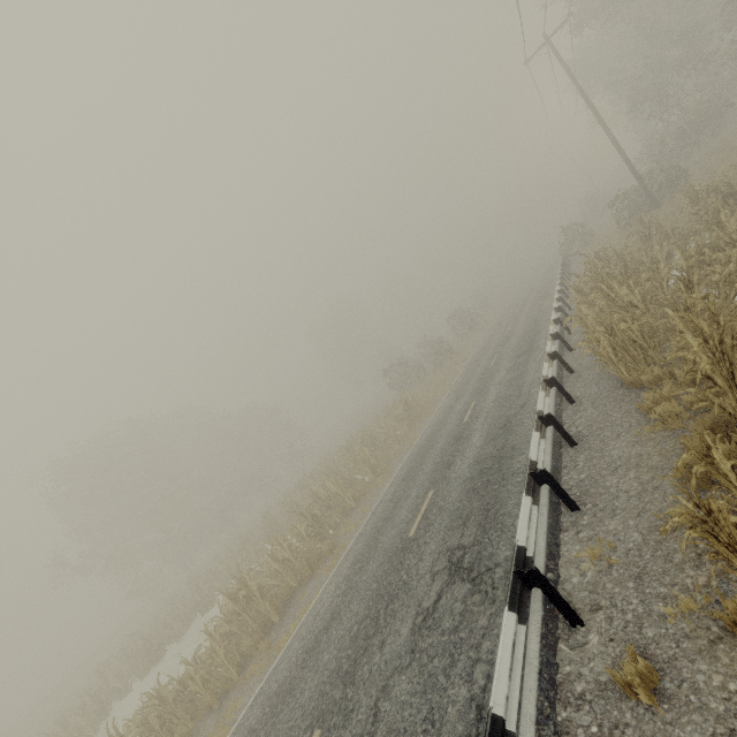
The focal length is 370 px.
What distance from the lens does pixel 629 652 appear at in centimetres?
359

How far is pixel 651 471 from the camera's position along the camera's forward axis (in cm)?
566

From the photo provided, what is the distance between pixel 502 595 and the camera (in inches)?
214

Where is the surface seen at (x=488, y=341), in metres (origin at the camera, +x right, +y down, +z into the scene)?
(8.58, -1.93, 26.27)

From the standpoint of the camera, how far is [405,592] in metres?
7.18

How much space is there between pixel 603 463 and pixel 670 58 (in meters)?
30.5

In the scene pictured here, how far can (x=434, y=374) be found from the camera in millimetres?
31234

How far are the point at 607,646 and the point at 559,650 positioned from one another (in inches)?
21.5

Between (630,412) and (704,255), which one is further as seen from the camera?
(704,255)

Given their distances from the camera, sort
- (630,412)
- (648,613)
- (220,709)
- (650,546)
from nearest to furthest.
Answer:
(648,613)
(650,546)
(630,412)
(220,709)

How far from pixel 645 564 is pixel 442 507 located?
5.02 meters

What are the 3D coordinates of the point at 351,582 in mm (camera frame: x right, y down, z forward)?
(-426, 5448, 9398)

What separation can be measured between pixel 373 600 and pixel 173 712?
7.36m

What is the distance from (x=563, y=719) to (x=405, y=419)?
19596mm

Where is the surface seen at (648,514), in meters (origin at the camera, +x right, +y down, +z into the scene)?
(3.84, 2.00, 5.05)

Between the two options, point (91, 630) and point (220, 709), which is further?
point (91, 630)

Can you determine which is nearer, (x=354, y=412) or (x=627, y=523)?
(x=627, y=523)

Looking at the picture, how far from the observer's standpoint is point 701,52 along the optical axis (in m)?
20.9

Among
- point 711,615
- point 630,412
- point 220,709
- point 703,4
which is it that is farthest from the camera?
point 703,4

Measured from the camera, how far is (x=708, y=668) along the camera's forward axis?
3.27 metres

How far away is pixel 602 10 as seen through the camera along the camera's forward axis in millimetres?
22688
